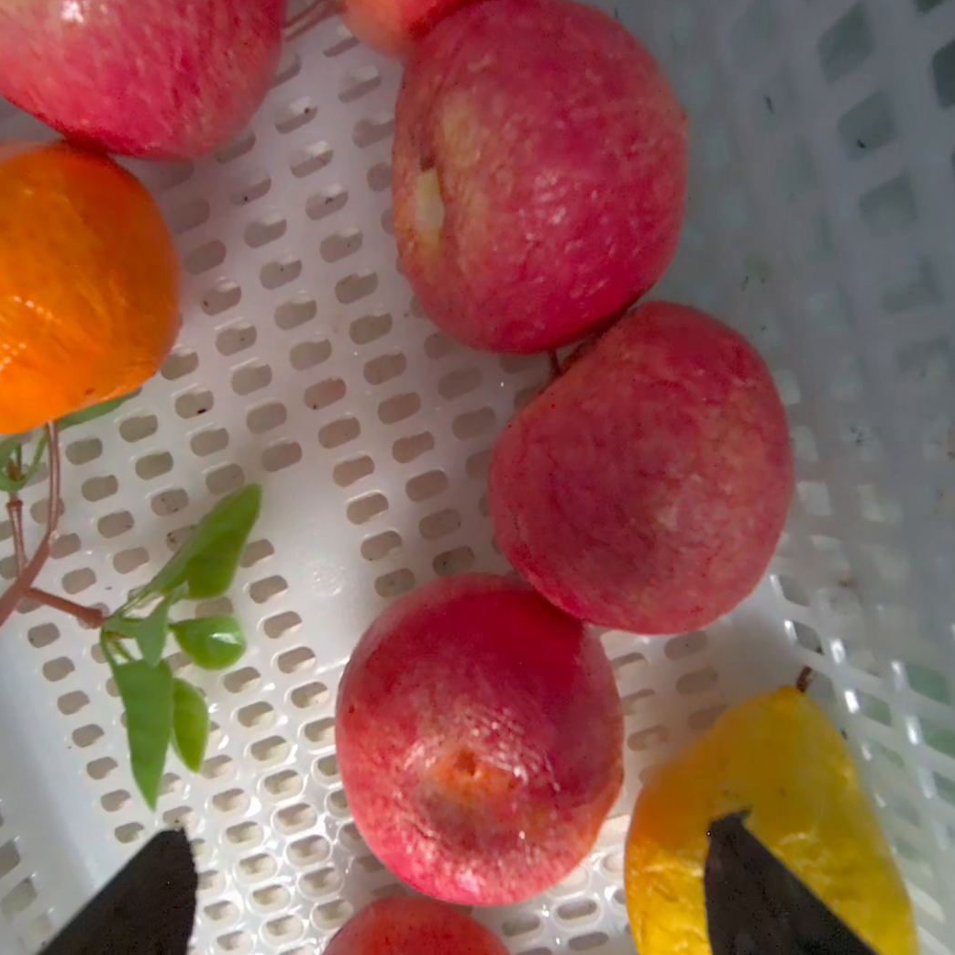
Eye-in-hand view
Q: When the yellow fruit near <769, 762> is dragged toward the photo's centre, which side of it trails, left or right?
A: right
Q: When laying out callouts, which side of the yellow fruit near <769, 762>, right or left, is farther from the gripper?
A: right
